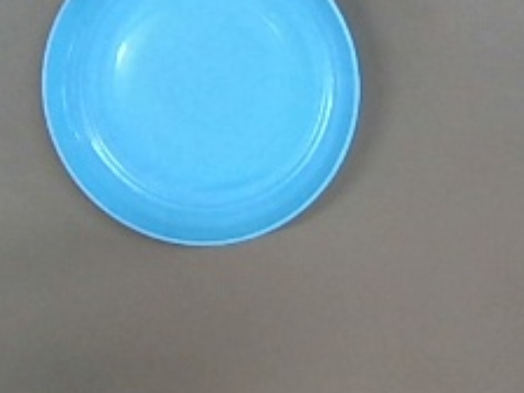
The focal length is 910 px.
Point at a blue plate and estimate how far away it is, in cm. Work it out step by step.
Position in the image: (200, 73)
Edges: (43, 86), (359, 86)
Apparent span = 359 - 43 = 316 px
True span ~ 19.6 cm
Depth = focal length * true span / apparent span = 910 * 19.6 / 316 = 56.4 cm
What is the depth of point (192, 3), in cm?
57.0
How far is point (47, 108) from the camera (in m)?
0.563
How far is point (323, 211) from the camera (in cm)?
59.3
